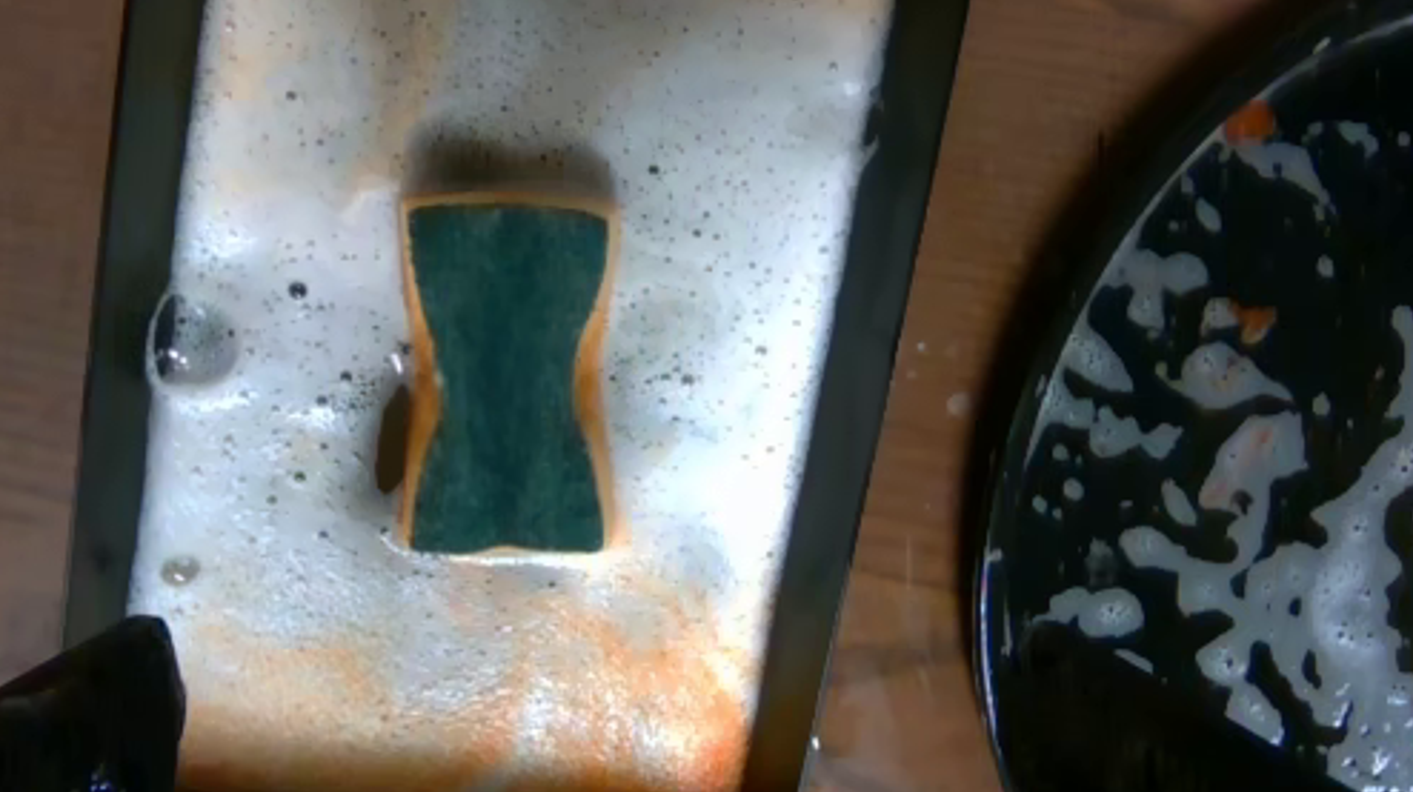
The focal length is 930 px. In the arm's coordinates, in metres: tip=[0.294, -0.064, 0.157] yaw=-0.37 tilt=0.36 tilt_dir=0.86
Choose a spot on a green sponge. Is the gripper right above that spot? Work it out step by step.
Green sponge: at (504, 378)
Spot straight below the gripper: (521, 417)
Offset right in the picture: about -0.004 m
Offset up in the picture: about 0.009 m
Picture right, in the arm's axes = (cos(yaw), sin(yaw)) = (cos(-0.37), sin(-0.37)) = (0.932, -0.362)
Picture up, in the arm's axes = (-sin(yaw), cos(yaw)) = (0.362, 0.932)
Move = offset right * picture right + offset up * picture up = -0.004 * (0.932, -0.362) + 0.009 * (0.362, 0.932) = (0.000, 0.010) m
Target = tip + move = (0.294, -0.064) + (0.000, 0.010) = (0.294, -0.054) m
Distance to move = sqrt(0.000^2 + 0.010^2) = 0.010 m
Lined up (within 0.02 m)? 0.010 < 0.02, so yes
